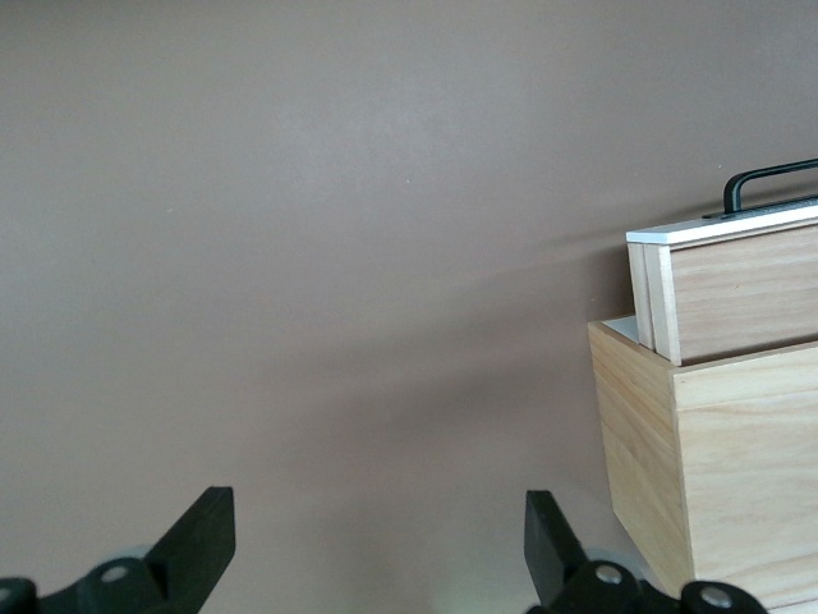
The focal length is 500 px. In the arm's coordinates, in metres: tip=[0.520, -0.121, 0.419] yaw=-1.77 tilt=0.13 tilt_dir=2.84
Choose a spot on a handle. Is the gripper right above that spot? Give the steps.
Handle: pixel (734, 186)
Spot straight below the gripper: (408, 287)
Gap right in the image: about 0.276 m
Gap up in the image: about 0.106 m
Image right, in the arm's axes = (cos(yaw), sin(yaw)) = (cos(-1.77), sin(-1.77)) = (-0.198, -0.980)
Image up, in the arm's axes = (-sin(yaw), cos(yaw)) = (0.980, -0.198)
Move = gap right * image right + gap up * image up = 0.276 * (-0.198, -0.980) + 0.106 * (0.980, -0.198) = (0.049, -0.291) m
Target = tip + move = (0.520, -0.121) + (0.049, -0.291) = (0.569, -0.412) m
Length of the move = sqrt(0.049^2 + (-0.291)^2) = 0.295 m
Lined up (within 0.02 m)? 0.295 >= 0.02, so no
